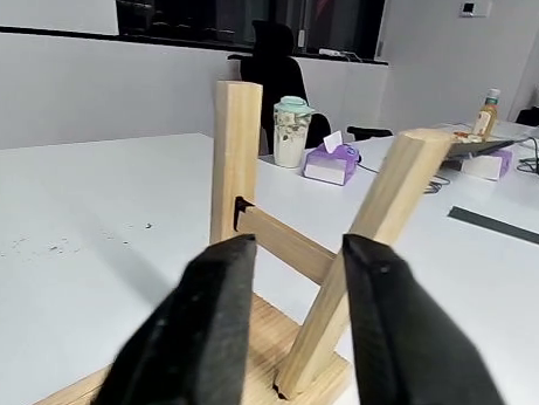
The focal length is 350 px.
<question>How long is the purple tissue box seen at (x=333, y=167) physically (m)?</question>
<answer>0.104 metres</answer>
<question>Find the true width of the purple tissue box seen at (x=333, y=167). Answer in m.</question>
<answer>0.068 metres</answer>
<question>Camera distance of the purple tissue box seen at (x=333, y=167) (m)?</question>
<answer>0.740 metres</answer>
